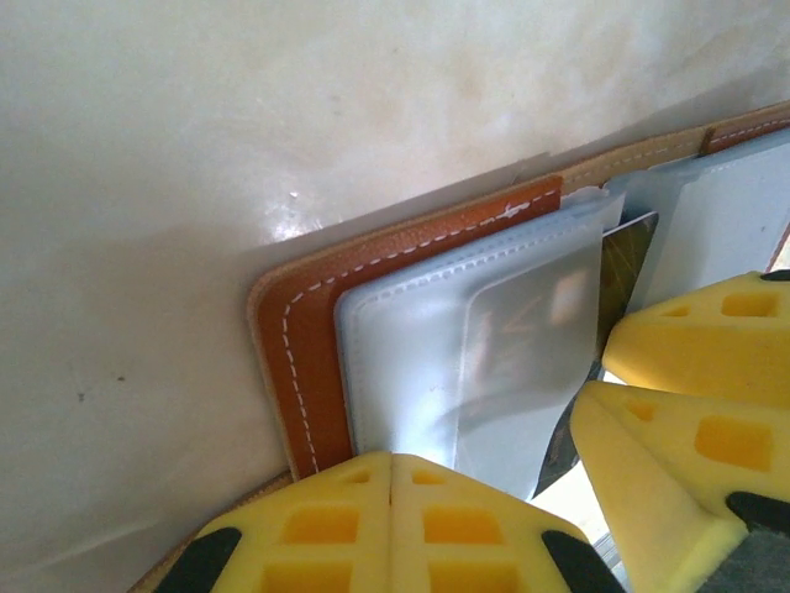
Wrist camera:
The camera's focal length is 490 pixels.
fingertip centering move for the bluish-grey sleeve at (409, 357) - 0.1 in right, 1.2 in up.
